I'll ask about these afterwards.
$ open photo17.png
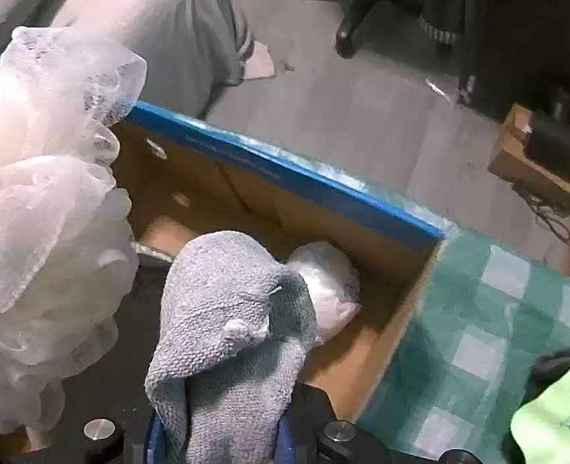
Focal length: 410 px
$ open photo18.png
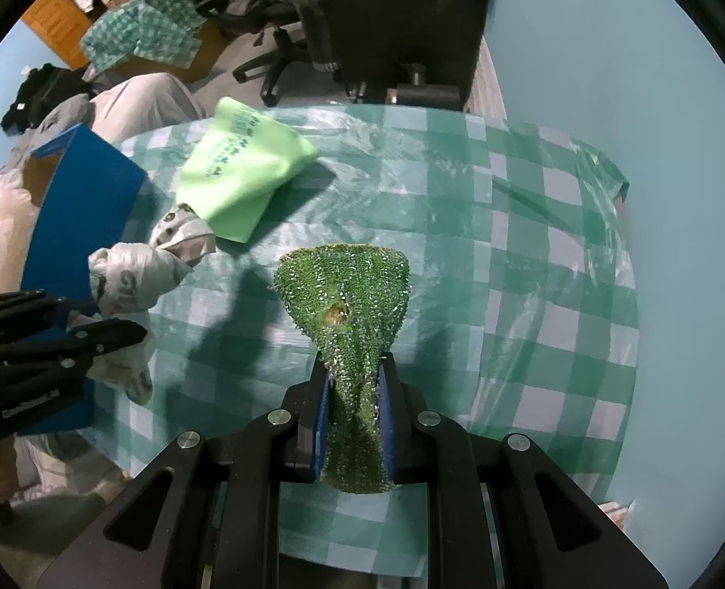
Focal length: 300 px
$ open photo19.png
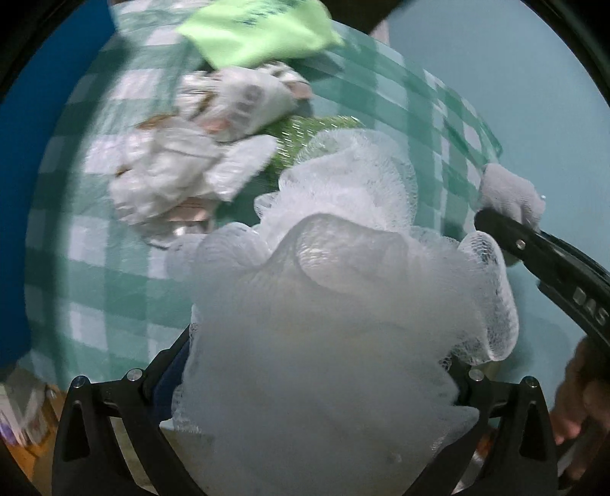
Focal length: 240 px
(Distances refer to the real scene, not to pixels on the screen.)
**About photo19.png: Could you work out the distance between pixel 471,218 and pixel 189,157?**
around 244 millimetres

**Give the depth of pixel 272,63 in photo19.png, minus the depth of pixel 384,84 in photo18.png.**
-802 millimetres

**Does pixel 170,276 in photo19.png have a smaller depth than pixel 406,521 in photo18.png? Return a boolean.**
true

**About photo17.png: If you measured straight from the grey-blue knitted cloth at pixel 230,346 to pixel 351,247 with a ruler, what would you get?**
around 157 millimetres

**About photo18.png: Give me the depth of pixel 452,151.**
around 206 millimetres

